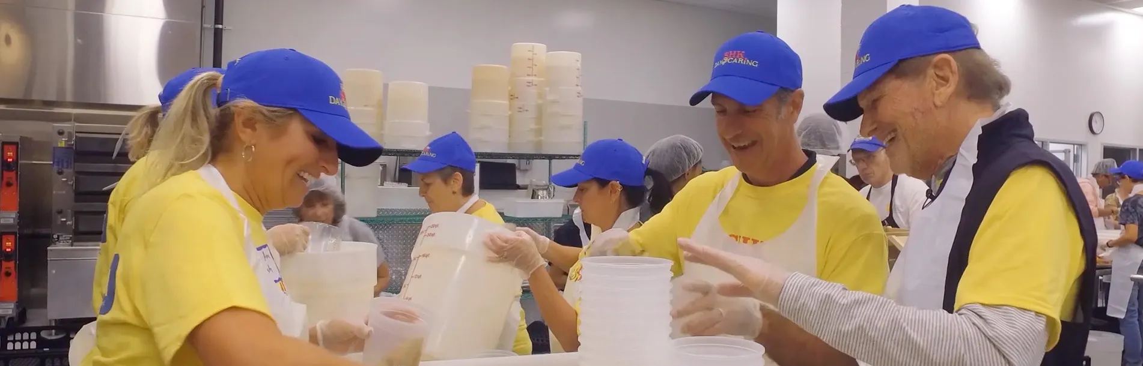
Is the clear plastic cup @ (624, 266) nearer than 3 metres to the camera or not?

Yes

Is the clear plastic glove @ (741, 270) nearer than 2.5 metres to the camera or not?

Yes

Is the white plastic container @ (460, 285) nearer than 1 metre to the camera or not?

No

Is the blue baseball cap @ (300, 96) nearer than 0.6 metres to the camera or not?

No

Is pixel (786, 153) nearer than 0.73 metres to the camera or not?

No

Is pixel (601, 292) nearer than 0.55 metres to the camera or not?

No

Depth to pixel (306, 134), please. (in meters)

Roughly 1.32 metres

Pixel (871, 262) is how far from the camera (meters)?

Roughly 1.56 metres

